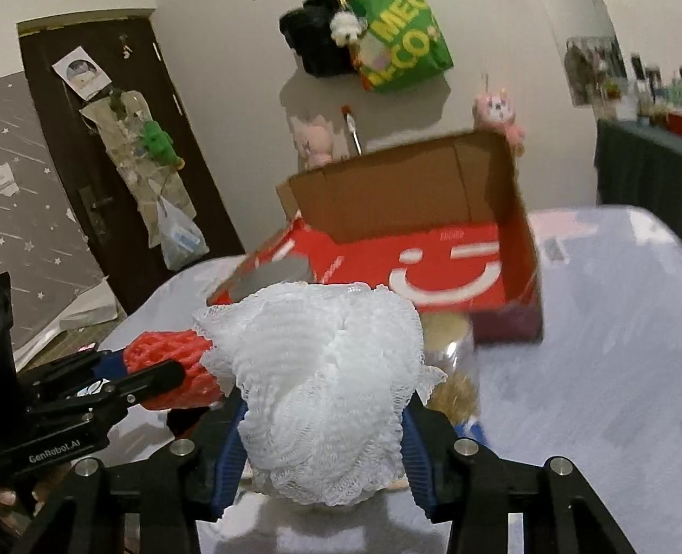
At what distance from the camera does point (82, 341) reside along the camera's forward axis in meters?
0.92

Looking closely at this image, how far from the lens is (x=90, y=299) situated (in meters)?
0.98

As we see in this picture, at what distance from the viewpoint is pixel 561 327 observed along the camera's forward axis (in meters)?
0.24

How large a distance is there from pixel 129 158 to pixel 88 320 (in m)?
0.72

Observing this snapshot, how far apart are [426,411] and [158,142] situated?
156.9cm

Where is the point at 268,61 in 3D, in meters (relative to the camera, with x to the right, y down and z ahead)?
(-0.306, -0.971, 1.248)

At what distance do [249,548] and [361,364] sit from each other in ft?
0.57

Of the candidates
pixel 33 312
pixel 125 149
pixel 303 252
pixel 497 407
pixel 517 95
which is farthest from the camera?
pixel 125 149

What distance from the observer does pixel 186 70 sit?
1.38 meters

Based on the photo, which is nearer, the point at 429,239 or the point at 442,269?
the point at 442,269

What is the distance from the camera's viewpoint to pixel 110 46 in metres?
1.05

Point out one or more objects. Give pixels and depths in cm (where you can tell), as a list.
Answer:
- red ball (167, 355): 17.9 cm
- white foam net ball (324, 385)
- grey plush table (622, 385)

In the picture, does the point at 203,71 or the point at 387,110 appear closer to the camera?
the point at 387,110

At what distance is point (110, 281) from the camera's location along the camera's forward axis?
1102mm

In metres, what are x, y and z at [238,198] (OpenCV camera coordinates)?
(-0.545, -0.428, 1.709)

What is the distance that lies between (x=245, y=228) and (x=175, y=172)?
0.52 metres

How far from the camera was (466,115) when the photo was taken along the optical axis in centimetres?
111.9

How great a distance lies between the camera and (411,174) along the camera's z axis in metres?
0.47
